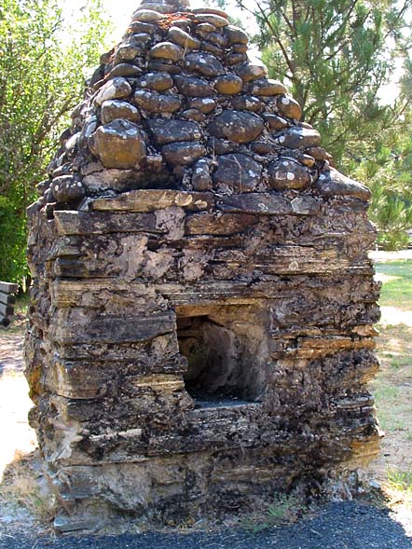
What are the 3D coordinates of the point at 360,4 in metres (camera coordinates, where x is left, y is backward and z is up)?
(-1.98, -9.30, 3.47)

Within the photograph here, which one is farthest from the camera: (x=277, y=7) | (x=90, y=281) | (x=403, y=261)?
(x=403, y=261)

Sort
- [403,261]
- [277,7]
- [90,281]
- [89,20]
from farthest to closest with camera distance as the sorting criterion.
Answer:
[403,261], [89,20], [277,7], [90,281]

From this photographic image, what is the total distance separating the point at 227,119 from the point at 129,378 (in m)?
1.55

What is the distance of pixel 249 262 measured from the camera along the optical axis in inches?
153

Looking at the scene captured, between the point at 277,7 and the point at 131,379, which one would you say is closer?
the point at 131,379

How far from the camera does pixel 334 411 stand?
13.3 feet

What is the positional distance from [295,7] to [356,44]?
3.66ft

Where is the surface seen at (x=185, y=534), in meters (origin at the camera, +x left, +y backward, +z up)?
(0.11, -3.59, -1.33)

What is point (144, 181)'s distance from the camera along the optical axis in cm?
383

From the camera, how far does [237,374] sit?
4468 mm

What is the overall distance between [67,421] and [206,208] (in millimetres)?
1343

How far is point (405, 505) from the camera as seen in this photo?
4035 mm

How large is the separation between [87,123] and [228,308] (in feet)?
4.35

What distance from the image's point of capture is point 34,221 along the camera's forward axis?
456 cm

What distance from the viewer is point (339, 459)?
404 centimetres

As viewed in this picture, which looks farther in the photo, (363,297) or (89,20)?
(89,20)

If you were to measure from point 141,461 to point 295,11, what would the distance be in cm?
742

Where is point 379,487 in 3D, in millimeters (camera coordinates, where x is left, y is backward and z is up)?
(-1033, -4171, -1262)

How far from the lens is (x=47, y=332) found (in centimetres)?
413

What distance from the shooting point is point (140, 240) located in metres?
3.69

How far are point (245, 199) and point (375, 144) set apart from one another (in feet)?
20.8

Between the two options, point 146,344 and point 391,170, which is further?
point 391,170
